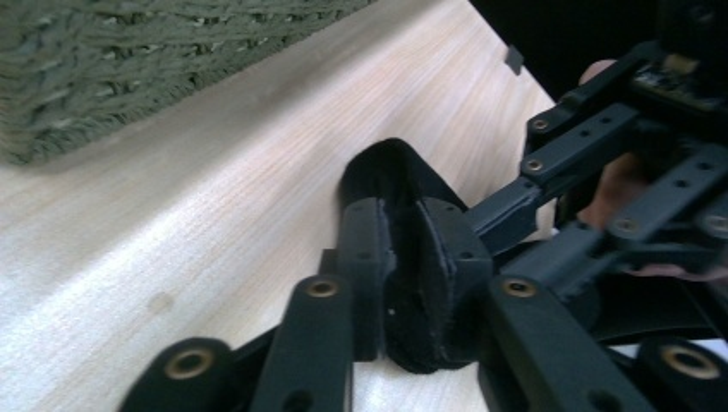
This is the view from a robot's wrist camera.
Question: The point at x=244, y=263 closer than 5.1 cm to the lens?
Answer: Nope

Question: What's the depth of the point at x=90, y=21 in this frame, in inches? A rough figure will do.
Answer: 3 in

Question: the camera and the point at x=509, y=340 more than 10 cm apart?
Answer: Nope

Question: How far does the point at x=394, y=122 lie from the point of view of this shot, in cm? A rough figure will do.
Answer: 21 cm

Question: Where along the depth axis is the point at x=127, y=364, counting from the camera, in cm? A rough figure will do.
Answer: 9 cm

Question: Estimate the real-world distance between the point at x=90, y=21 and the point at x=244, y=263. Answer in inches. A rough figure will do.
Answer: 3 in

